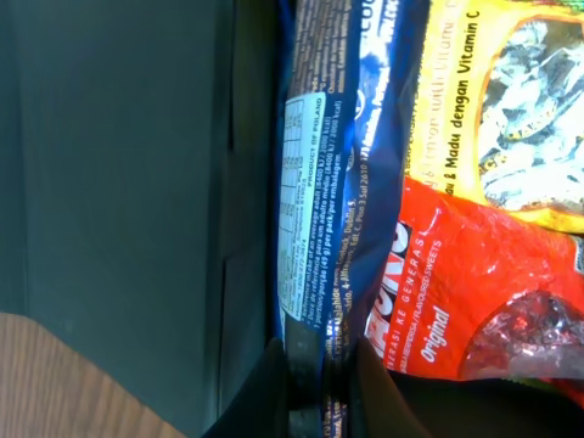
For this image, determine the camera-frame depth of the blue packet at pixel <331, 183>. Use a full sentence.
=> From the viewpoint of this photo, the blue packet at pixel <331, 183> is 76mm away.
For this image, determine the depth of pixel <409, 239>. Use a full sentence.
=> From the viewpoint of this photo, pixel <409, 239> is 153mm away.
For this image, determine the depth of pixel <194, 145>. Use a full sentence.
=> From the viewpoint of this photo, pixel <194, 145> is 151mm away.
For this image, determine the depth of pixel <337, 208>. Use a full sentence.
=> From the viewpoint of this photo, pixel <337, 208> is 76mm away.
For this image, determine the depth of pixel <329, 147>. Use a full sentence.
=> From the viewpoint of this photo, pixel <329, 147> is 76mm away.
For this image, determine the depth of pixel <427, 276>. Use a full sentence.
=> From the viewpoint of this photo, pixel <427, 276> is 153mm away.
